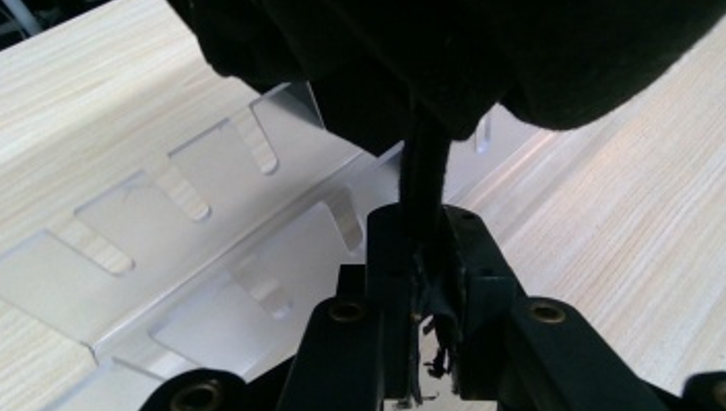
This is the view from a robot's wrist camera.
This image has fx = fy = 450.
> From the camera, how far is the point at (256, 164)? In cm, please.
20.6 centimeters
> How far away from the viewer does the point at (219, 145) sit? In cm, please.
18.6 centimeters
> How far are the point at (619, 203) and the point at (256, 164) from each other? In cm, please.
17.7 centimeters
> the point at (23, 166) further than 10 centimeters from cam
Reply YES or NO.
YES
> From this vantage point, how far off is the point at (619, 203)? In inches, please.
8.5 inches
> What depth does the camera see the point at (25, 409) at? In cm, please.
19.8 centimeters
